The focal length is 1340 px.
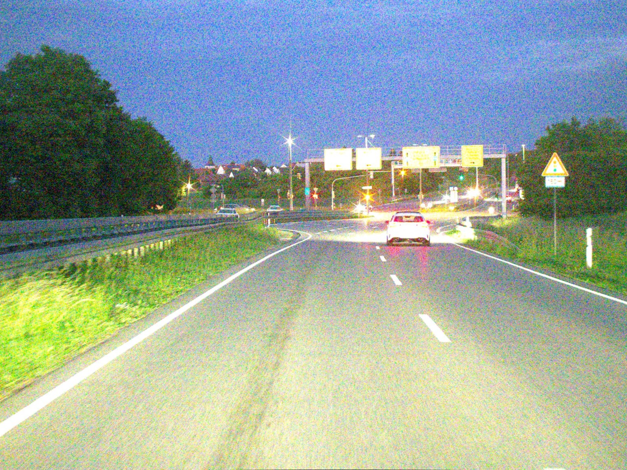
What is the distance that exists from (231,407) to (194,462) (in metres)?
2.14

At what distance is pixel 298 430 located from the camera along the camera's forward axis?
9333 mm

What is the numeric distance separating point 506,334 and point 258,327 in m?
3.20

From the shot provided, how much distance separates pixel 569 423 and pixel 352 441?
5.92 feet

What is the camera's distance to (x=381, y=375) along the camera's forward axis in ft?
41.0

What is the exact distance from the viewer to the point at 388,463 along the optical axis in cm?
826

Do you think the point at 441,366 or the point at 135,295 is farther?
the point at 135,295

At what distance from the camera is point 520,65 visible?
41689 millimetres

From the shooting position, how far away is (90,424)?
9.56m

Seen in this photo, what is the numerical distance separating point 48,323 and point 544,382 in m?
5.40

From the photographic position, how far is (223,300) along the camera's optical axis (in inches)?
876

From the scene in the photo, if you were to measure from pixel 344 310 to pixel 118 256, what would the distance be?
10.5 metres

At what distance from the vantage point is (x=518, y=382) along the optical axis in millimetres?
11963

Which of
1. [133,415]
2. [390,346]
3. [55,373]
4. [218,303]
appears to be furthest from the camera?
[218,303]

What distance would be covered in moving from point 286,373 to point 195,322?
5691 millimetres

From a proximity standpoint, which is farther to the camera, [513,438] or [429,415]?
[429,415]

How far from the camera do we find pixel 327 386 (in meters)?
11.6

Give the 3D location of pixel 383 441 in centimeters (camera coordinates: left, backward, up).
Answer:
(-46, -891, -137)

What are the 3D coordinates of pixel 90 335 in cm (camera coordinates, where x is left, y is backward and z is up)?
(247, -1493, -111)

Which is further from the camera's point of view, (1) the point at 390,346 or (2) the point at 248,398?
(1) the point at 390,346

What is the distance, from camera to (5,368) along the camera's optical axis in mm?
12012

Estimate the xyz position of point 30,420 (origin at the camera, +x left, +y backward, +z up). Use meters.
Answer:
(2.04, -9.70, -1.33)

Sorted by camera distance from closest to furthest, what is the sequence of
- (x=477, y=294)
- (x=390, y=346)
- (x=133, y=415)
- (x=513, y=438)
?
(x=513, y=438) < (x=133, y=415) < (x=390, y=346) < (x=477, y=294)
